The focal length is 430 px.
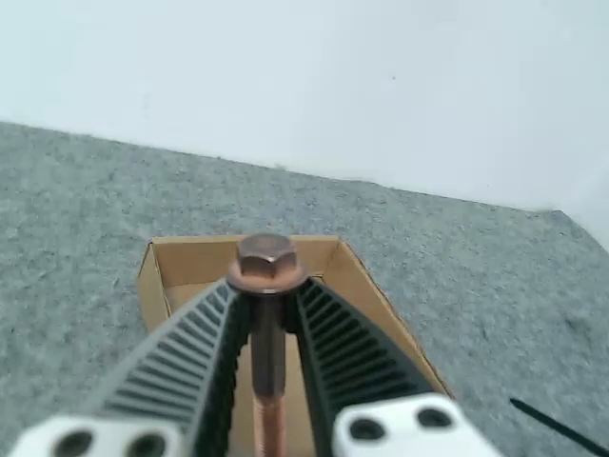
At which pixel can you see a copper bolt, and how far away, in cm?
(265,262), 10.0 cm

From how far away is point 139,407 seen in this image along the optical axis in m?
0.078

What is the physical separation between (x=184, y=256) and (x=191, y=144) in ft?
0.658

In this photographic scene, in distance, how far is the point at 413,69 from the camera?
1.527 ft

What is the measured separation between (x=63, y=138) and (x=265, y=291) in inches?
14.08

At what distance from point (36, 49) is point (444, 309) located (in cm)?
41.0

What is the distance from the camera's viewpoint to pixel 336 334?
9.7 cm

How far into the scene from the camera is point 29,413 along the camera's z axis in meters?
0.203

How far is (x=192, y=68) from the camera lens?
0.391 meters

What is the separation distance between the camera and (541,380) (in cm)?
36.9

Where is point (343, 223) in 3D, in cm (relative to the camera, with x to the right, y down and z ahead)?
(4.3, -0.7, 45.1)

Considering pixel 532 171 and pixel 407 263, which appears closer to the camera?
pixel 407 263

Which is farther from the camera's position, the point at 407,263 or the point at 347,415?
the point at 407,263

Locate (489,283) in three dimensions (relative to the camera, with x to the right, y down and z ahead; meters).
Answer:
(0.202, 0.057, 0.468)

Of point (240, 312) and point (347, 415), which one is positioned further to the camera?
point (240, 312)

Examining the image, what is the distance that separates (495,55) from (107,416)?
53.4cm

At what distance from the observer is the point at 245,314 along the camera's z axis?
0.109 m

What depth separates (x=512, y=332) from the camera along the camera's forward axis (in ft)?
1.341
